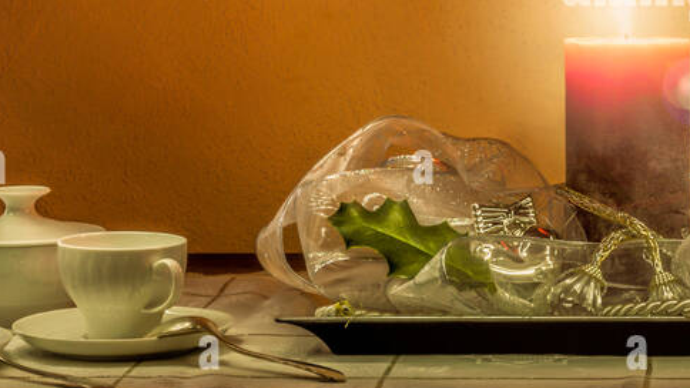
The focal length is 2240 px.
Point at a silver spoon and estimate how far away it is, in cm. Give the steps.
Position in the image: (247, 351)
Endpoints: (158, 328), (344, 378)
Apparent size = sqrt((344 - 158)^2 + (378 - 328)^2) = 193 px
Real size: about 10.2 cm
Distance = focal length * real size / apparent size = 2240 * 10.2 / 193 = 118.4 cm
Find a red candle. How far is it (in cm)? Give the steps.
Position in the image: (632, 126)
Endpoints: (615, 37), (652, 230)
Apparent size = sqrt((652 - 615)^2 + (230 - 37)^2) = 197 px
Real size: about 11.1 cm
Distance = focal length * real size / apparent size = 2240 * 11.1 / 197 = 126.2 cm
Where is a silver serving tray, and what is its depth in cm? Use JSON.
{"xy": [608, 338], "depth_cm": 118.0}
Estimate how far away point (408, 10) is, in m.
1.547
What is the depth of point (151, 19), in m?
1.540
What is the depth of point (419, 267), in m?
1.225
